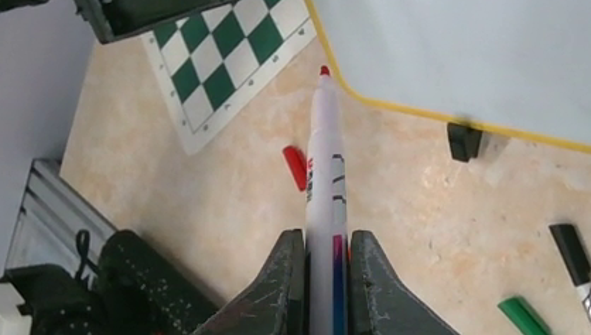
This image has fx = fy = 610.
Next: the spot at column 347, row 139 or the spot at column 289, row 320, which is closer to the camera? Answer in JSON.
=> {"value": "spot at column 289, row 320"}
the depth at the spot at column 446, row 327? Report lengths in metres. Answer in JSON.
=> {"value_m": 0.087}
distance from camera to the spot at column 71, row 109? Report lengths in metres. Answer in JSON.
=> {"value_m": 0.863}
